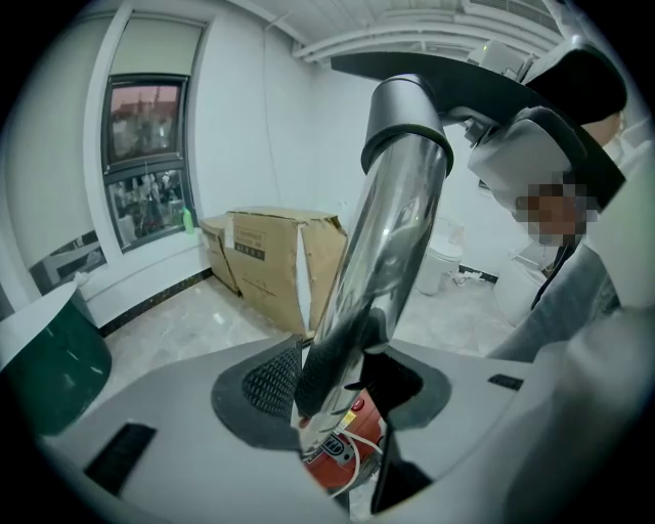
Query: How much more distant from the viewpoint is the surface at (242, 200) than the surface at (193, 319), in centimetres? Answer in JSON.
Result: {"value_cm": 50.8}
Query: How much more distant from the viewpoint is the surface at (284, 199) than the surface at (220, 317), in centimetres? Answer in JSON.
Result: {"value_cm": 88.7}
Query: How much more distant from the viewpoint is the surface at (457, 225) than the surface at (276, 332), in centimetres? Answer in JSON.
Result: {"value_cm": 22.7}
Query: What's the distance from my viewpoint to the surface at (358, 123), in centimetres? Answer in JSON.
Result: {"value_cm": 150.1}
Query: Taking depth into account, what's the distance between the surface at (220, 317) and the surface at (457, 225), in centimetres? Answer in JSON.
Result: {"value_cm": 199.3}
